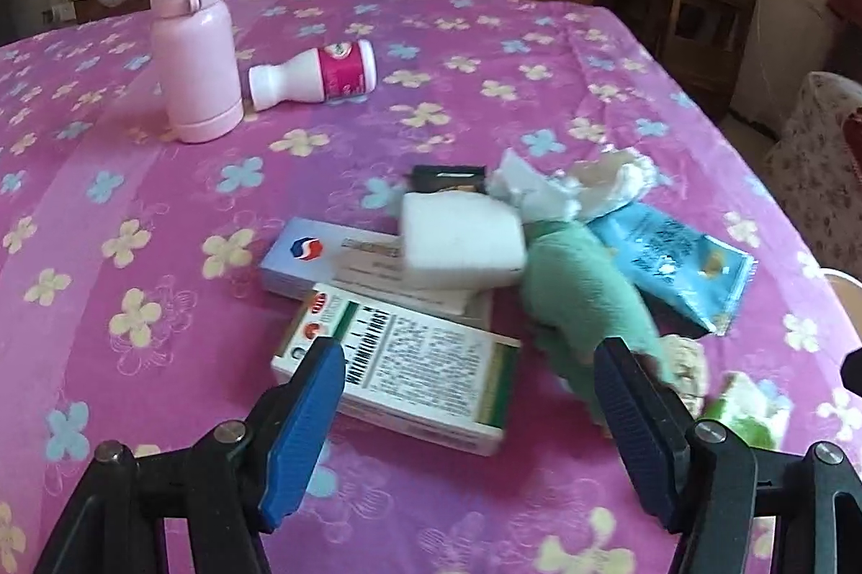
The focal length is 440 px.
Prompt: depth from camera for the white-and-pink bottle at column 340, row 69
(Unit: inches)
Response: 13.4

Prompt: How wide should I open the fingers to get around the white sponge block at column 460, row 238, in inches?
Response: 2.3

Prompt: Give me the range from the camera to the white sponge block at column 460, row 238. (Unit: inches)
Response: 8.0

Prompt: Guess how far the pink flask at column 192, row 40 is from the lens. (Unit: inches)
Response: 10.0

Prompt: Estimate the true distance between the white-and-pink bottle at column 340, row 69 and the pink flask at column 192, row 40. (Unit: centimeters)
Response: 12.8

